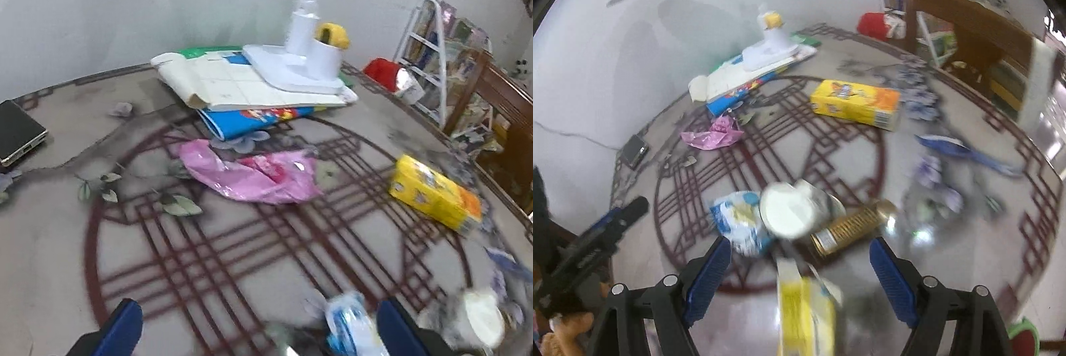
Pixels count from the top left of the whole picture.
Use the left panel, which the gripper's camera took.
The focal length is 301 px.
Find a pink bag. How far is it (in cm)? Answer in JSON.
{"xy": [256, 176], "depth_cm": 29.5}
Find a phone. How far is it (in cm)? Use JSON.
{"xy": [9, 133], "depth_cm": 27.8}
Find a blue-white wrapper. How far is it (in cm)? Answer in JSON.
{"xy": [356, 342], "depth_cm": 19.6}
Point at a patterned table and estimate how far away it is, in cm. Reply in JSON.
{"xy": [34, 252], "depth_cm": 21.7}
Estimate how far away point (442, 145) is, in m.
0.50
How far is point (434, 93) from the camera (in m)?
0.85
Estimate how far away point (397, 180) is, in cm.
34.2
